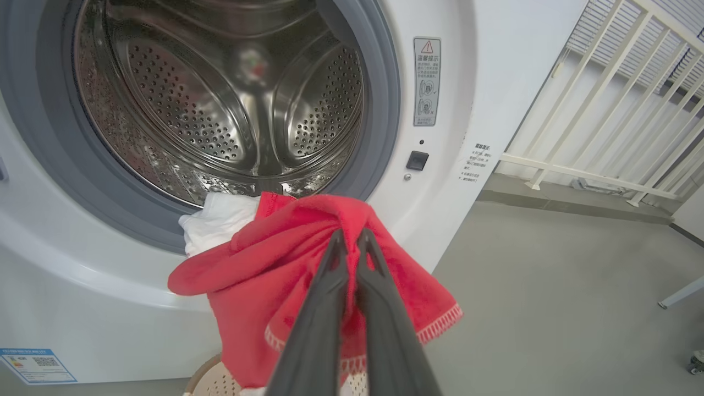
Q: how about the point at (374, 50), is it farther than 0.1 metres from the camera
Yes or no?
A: Yes
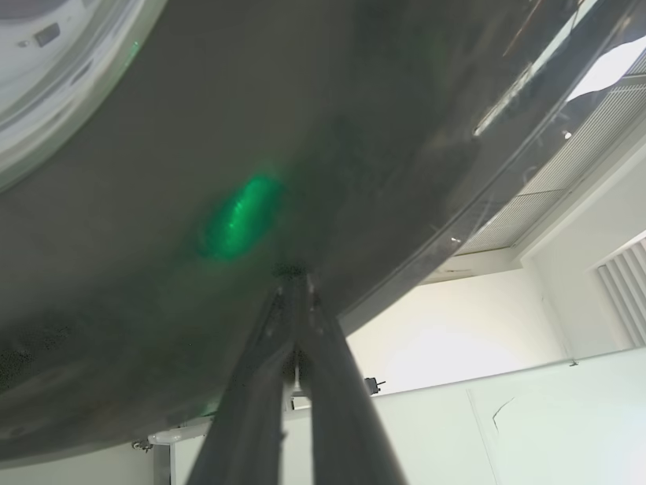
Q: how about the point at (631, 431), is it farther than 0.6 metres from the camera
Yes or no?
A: Yes
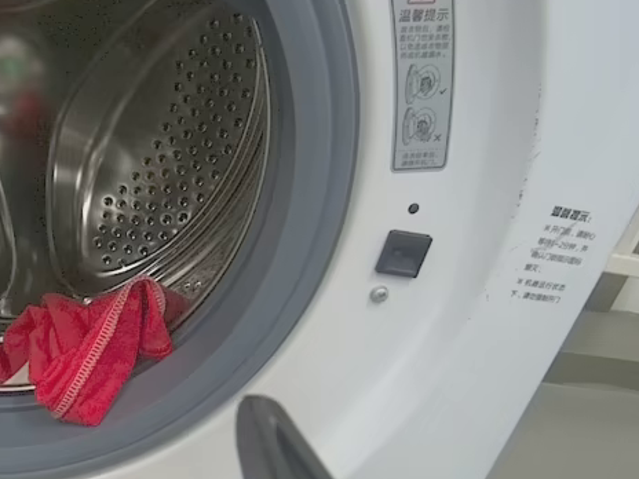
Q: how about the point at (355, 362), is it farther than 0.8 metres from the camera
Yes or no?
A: No
